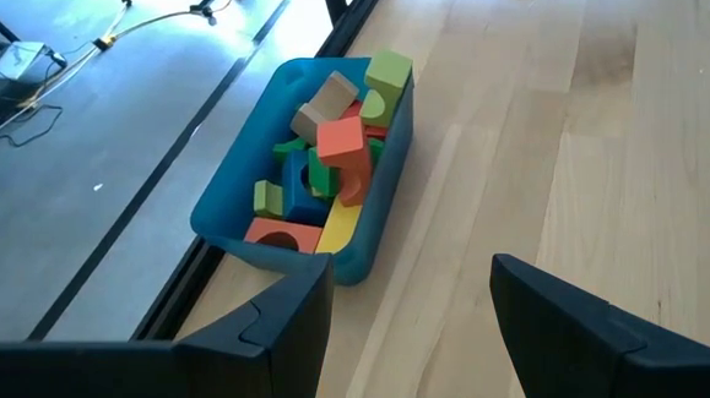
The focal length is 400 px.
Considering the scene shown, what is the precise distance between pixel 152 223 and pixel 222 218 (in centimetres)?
149.8

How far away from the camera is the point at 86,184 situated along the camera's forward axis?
1.883 metres

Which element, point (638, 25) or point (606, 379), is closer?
point (606, 379)

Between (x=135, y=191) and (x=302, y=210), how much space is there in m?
1.725

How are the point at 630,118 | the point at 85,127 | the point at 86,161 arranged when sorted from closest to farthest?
the point at 630,118 → the point at 86,161 → the point at 85,127

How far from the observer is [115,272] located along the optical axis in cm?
151.8

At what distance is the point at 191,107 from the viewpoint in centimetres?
201.2

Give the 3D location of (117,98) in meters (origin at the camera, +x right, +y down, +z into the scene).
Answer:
(-1.321, -0.559, 2.238)

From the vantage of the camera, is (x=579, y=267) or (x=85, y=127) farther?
(x=85, y=127)

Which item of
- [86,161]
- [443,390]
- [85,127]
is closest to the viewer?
[443,390]

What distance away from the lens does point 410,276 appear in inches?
11.39

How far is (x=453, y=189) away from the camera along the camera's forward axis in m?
0.322

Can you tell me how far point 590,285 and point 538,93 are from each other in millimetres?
185

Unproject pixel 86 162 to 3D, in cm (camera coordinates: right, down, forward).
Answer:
(-132.2, -18.1, 198.2)

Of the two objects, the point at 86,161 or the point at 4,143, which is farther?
the point at 4,143

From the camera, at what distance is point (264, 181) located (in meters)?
0.331

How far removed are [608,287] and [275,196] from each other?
0.821 feet

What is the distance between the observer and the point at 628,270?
0.252 metres

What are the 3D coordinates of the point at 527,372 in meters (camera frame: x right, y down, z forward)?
(0.037, 0.038, 0.084)

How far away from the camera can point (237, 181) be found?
12.58 inches

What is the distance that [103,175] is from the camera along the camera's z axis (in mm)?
1886

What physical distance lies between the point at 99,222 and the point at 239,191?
1.715 m

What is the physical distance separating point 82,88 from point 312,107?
8.732 ft
